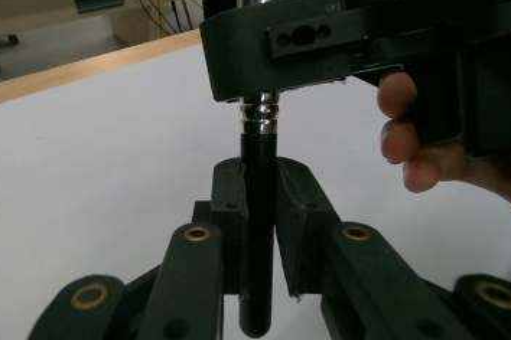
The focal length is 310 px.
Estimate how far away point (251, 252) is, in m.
0.091
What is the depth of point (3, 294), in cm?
20.4
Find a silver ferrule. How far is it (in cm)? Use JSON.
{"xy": [259, 108], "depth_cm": 8.7}
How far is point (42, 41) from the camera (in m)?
1.867
